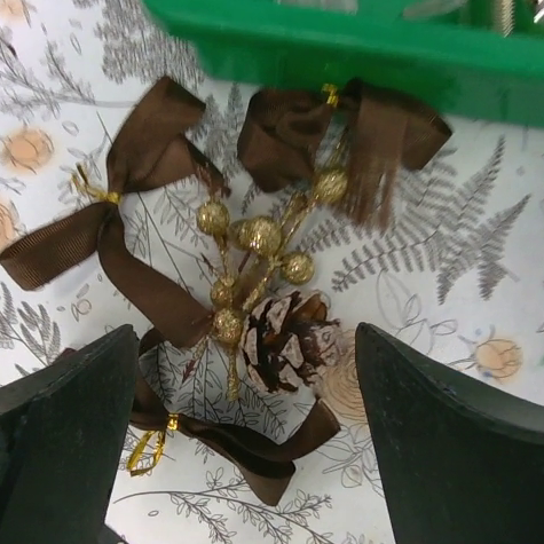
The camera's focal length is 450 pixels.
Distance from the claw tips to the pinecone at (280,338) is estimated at 2 centimeters.
